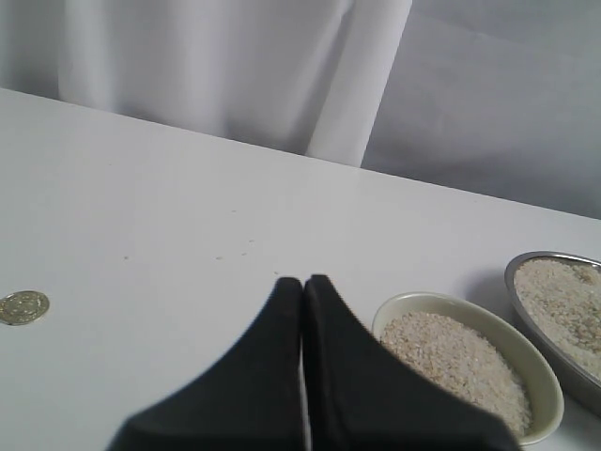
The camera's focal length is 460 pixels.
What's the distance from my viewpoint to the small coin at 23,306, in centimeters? around 33.7 centimeters
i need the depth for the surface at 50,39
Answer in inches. around 25.1 inches
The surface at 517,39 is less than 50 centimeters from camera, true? no
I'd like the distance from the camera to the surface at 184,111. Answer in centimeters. around 67.8 centimeters
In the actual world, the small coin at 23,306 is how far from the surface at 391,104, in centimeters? around 52.3 centimeters
